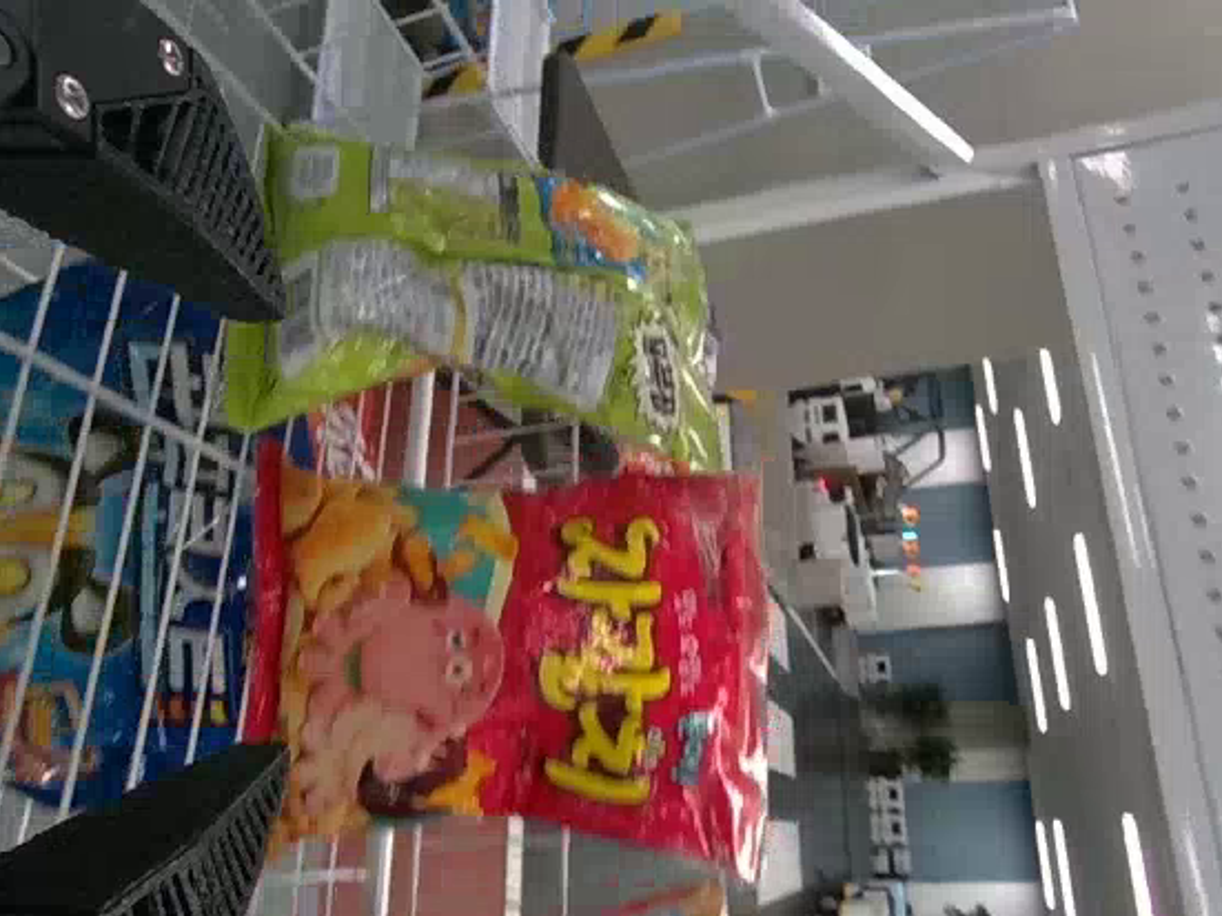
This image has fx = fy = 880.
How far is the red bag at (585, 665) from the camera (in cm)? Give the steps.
True size ≈ 21.1 cm
Edges: (259, 642), (763, 679)
Size in the image = sqrt((763 - 259)^2 + (679 - 642)^2) = 505 px
Distance = focal length * true size / size in the image = 880 * 21.1 / 505 = 36.8 cm
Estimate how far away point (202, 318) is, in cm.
40.6
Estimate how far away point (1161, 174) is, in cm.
40.2
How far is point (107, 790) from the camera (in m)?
0.381
